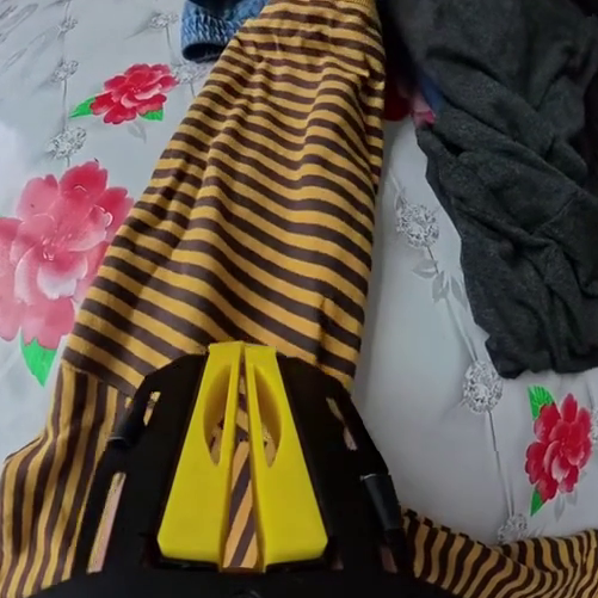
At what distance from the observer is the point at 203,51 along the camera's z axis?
0.809 ft

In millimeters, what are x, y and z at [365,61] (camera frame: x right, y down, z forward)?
(60, -199, 243)

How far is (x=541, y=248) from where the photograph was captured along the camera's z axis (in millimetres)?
197

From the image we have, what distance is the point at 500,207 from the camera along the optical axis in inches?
7.77

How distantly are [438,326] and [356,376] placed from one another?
66 millimetres

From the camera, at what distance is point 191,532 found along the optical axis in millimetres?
54

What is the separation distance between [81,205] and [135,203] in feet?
0.17

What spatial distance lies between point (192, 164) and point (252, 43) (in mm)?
134

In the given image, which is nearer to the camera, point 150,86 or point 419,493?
point 419,493

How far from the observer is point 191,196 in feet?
0.66

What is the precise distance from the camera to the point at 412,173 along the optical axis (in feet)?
0.79

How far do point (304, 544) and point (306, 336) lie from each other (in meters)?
0.13

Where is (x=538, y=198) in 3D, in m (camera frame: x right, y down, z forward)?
(0.157, -0.069, 0.186)

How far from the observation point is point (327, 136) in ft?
0.70

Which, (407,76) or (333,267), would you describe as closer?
(333,267)

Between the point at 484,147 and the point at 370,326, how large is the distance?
145 millimetres

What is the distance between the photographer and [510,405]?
20.4 centimetres

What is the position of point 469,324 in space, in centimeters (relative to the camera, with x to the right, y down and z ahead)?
(11.7, 1.4, 21.4)

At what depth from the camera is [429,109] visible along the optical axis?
25.9 centimetres

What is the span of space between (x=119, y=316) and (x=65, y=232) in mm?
92
